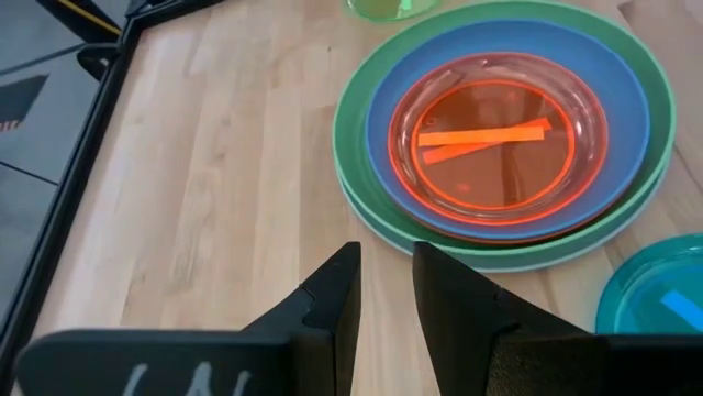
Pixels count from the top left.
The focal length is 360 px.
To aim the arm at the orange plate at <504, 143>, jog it 107 millimeters to the right and 3 millimeters up.
